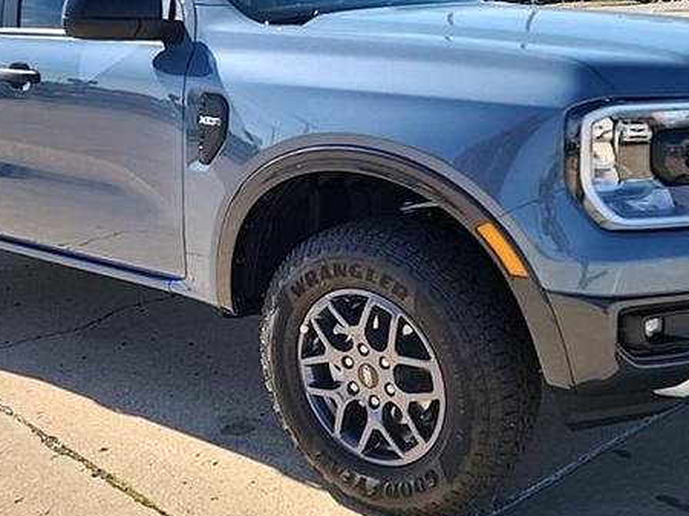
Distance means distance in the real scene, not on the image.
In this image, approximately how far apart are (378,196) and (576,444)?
1120mm

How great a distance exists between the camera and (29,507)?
296 centimetres

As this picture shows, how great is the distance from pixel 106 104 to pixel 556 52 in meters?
1.58

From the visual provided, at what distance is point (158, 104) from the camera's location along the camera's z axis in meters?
3.15

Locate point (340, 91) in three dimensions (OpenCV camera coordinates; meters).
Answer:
(-0.01, -0.48, 2.74)

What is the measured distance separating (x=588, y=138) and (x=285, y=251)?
1.28 meters

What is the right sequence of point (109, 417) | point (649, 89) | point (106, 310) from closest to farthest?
point (649, 89)
point (109, 417)
point (106, 310)

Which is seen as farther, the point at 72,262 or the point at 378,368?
the point at 72,262

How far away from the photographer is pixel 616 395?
2.52 m

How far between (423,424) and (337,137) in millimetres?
857

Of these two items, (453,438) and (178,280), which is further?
(178,280)

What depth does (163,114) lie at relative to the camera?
3138mm

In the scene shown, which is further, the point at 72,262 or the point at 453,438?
the point at 72,262

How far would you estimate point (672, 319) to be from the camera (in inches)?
97.1

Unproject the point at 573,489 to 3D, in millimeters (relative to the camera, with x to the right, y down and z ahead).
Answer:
(708, 712, 3133)

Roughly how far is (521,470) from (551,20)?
147 cm

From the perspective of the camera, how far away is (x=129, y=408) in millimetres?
3683

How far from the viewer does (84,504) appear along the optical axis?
2.99 meters

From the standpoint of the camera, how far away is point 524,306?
2506 millimetres

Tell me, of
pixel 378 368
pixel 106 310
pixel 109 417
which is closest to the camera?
pixel 378 368

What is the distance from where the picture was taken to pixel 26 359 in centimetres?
414

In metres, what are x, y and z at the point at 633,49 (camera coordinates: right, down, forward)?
(0.76, -0.56, 2.56)

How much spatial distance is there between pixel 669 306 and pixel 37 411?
233cm
